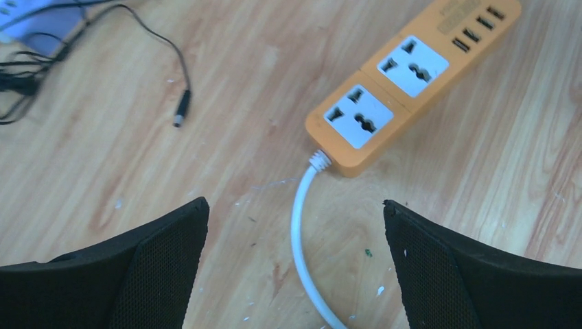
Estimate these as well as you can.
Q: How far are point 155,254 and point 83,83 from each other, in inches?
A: 10.6 inches
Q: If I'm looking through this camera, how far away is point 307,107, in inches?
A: 9.3 inches
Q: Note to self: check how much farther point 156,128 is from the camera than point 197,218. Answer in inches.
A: 4.8 inches
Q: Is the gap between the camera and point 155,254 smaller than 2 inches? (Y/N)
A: N
